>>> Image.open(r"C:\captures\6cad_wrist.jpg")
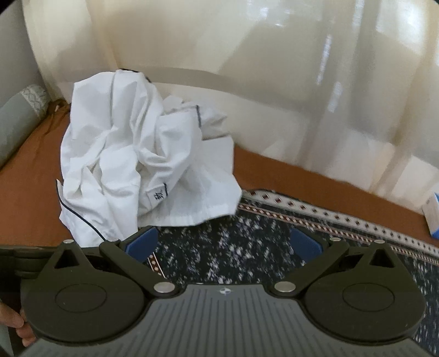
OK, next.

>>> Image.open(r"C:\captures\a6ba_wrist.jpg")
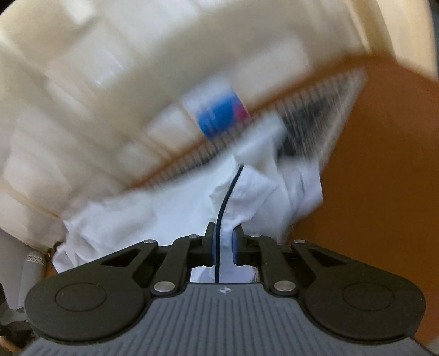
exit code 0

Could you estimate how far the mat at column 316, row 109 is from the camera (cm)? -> 41.7 cm
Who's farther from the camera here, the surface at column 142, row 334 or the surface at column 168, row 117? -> The surface at column 168, row 117
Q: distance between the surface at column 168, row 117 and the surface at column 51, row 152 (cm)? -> 45.5 cm
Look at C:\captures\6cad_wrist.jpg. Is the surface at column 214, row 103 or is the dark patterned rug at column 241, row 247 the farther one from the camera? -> The surface at column 214, row 103
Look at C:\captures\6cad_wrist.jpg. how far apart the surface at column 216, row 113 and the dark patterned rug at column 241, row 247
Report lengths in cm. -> 25.9 cm
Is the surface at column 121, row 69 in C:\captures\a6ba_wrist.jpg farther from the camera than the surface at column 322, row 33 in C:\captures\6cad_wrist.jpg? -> Yes
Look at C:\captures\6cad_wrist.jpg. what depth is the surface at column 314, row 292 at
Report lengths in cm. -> 5.1 cm
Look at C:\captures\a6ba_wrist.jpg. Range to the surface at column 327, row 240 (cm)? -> 25.9 cm
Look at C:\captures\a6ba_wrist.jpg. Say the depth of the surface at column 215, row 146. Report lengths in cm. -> 52.7 cm
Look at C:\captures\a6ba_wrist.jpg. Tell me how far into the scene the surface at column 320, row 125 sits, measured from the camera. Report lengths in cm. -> 38.1 cm
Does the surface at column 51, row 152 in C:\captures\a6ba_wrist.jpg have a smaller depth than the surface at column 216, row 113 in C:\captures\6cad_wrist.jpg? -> No
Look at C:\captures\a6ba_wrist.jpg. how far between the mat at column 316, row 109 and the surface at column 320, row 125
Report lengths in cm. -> 6.2 cm
